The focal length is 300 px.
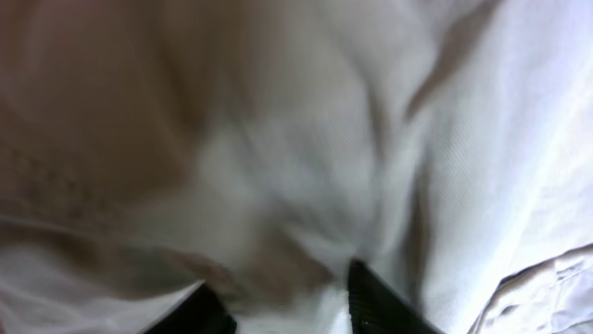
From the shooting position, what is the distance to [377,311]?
65 millimetres
